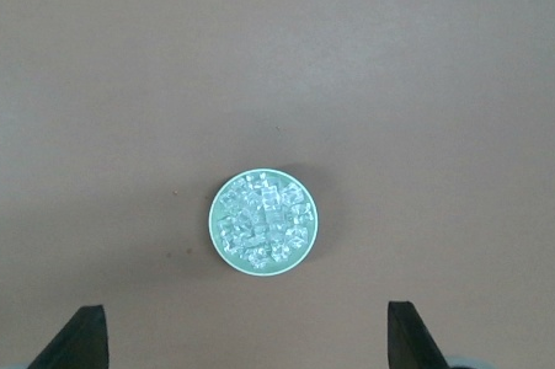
Projected onto the approach axis, the distance from the fingertips to the green bowl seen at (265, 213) comes to 432 mm.
